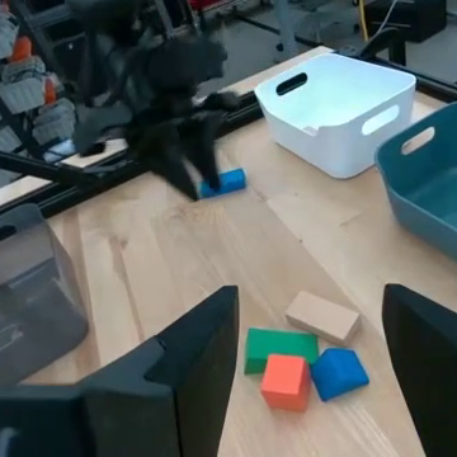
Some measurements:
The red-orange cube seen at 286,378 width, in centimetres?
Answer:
3.4 cm
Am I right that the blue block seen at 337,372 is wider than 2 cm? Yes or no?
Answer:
yes
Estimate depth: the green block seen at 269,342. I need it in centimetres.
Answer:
34.3 cm
